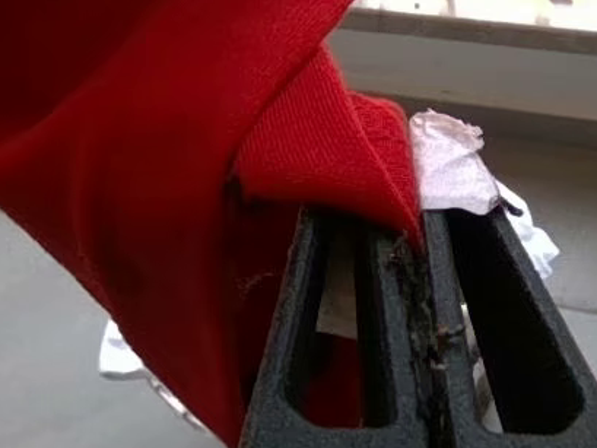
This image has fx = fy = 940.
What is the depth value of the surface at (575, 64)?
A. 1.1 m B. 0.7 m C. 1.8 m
A. 1.1 m
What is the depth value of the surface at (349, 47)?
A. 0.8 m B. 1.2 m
B. 1.2 m
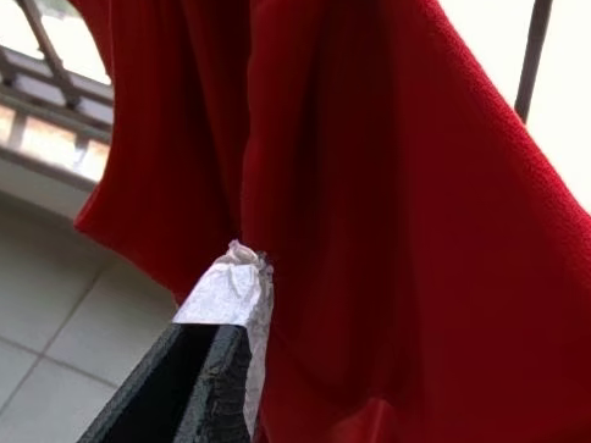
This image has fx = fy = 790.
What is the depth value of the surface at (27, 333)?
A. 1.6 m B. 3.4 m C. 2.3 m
A. 1.6 m
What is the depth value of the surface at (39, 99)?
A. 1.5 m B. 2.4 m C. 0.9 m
A. 1.5 m
